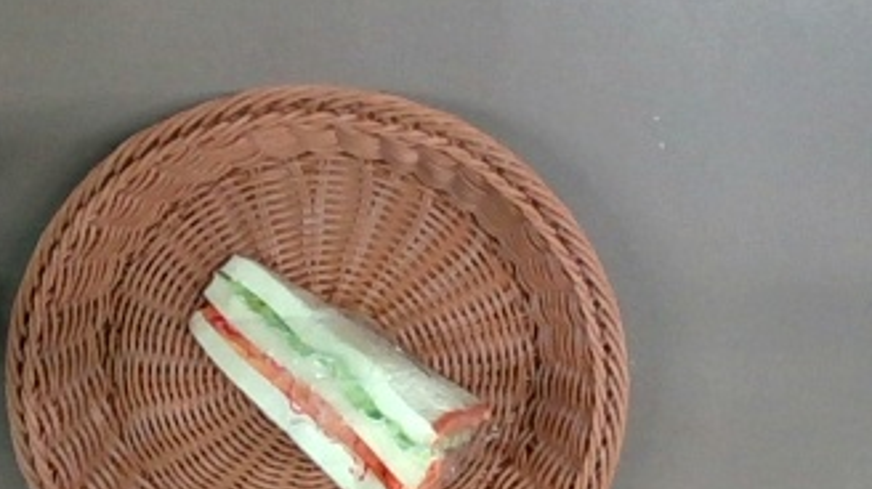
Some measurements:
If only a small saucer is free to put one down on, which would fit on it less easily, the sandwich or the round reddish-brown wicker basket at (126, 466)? the round reddish-brown wicker basket
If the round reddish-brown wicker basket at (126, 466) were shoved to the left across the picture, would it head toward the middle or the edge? the edge
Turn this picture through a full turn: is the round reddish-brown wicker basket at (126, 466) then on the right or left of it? left
